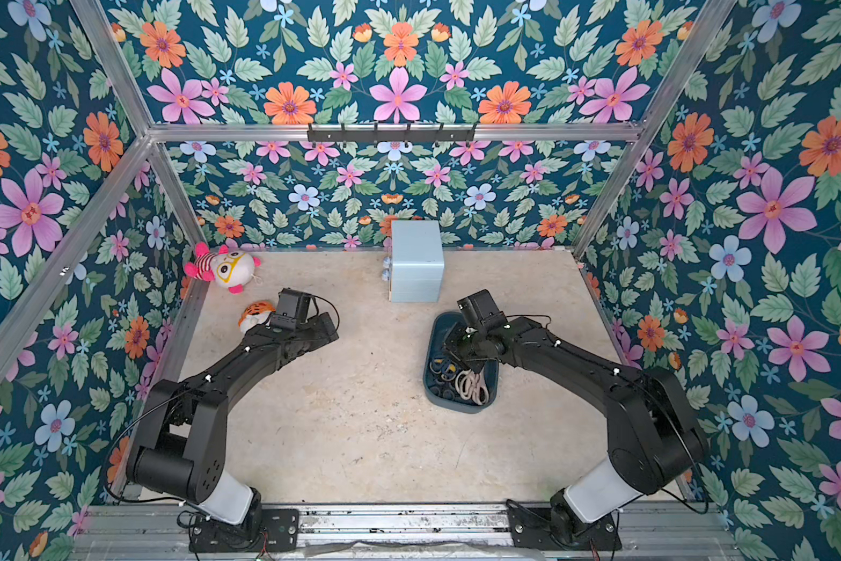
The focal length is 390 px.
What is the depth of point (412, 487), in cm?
80.9
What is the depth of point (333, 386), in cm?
94.6
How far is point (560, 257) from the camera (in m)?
1.228
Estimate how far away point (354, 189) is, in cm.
110.7
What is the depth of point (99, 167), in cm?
82.1
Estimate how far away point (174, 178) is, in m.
1.057
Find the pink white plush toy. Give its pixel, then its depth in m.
(233, 270), 1.088 m
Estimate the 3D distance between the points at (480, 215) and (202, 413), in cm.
96.1
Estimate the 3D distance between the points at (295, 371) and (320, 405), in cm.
11.0
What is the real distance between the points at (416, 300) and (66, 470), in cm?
83.7
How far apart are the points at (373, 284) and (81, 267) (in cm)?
69.5
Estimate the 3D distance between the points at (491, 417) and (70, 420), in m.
0.867
